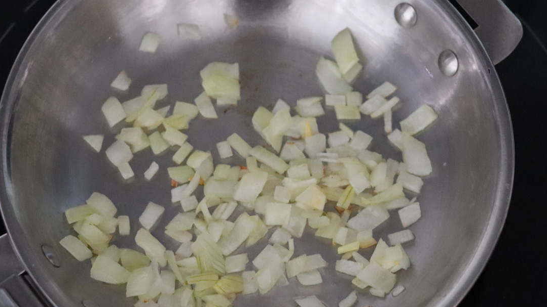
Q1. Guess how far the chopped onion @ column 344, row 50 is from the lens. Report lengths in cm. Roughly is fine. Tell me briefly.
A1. Approximately 51 centimetres.

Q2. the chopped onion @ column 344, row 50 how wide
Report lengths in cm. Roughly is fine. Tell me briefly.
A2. It measures about 1 centimetre.

